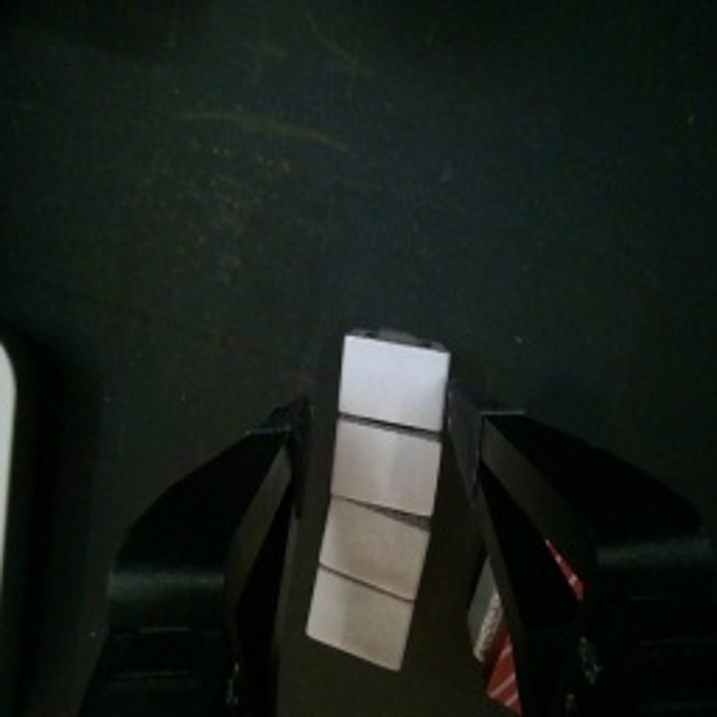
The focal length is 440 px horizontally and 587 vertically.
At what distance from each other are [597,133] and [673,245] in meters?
0.05

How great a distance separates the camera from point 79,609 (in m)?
0.22

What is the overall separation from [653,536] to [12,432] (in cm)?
22.2

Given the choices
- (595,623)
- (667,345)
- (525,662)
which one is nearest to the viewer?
(595,623)

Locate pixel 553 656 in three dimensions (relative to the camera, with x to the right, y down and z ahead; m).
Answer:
(0.044, 0.051, 0.099)

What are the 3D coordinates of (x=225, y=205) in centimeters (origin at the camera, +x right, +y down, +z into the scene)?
(-6.2, -5.1, 19.9)

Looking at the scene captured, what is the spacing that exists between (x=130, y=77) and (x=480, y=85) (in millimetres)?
158

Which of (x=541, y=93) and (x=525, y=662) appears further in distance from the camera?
(x=541, y=93)

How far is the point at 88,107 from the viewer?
0.20m

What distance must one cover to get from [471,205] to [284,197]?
0.08 metres

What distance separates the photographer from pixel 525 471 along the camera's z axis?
93 mm

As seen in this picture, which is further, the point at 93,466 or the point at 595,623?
the point at 93,466

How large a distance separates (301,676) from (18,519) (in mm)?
139

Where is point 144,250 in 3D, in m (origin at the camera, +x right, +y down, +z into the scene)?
(-0.101, -0.037, 0.204)

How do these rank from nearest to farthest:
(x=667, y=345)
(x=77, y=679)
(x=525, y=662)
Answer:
(x=525, y=662) → (x=667, y=345) → (x=77, y=679)

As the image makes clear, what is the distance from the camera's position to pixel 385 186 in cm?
19.1

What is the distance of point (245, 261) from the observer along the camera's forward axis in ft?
0.66

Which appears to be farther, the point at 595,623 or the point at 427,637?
the point at 427,637

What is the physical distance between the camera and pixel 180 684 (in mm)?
65

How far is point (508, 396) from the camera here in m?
0.19

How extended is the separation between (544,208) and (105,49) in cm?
20.5

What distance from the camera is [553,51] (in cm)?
17.9

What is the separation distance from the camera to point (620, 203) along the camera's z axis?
18.0 cm
